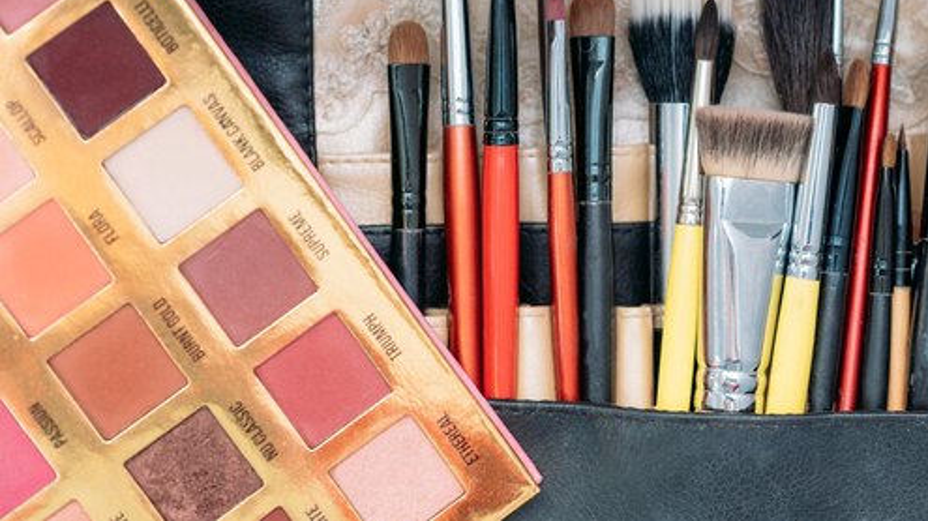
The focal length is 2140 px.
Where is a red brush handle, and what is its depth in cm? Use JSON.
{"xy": [865, 233], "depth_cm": 55.1}
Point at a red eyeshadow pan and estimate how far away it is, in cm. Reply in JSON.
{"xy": [96, 70], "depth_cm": 53.2}
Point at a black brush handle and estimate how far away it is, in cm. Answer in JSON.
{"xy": [597, 302], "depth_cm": 54.7}
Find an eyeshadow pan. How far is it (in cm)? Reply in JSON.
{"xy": [248, 278], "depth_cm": 53.6}
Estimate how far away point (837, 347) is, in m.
0.550
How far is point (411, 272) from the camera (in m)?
0.552
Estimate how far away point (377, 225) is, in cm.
57.2
